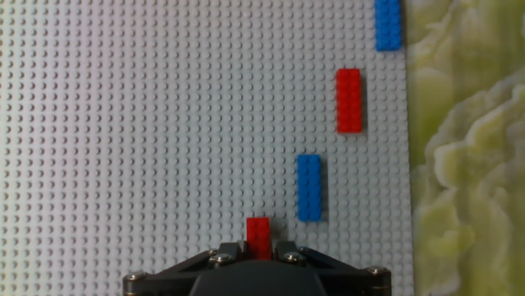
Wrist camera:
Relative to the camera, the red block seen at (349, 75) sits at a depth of twenty-seven centimetres.
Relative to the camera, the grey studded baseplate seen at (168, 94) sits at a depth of twenty-eight centimetres.
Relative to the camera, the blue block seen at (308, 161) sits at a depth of twenty-seven centimetres.
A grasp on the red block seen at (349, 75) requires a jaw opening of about two centimetres.
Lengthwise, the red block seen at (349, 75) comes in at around five centimetres.
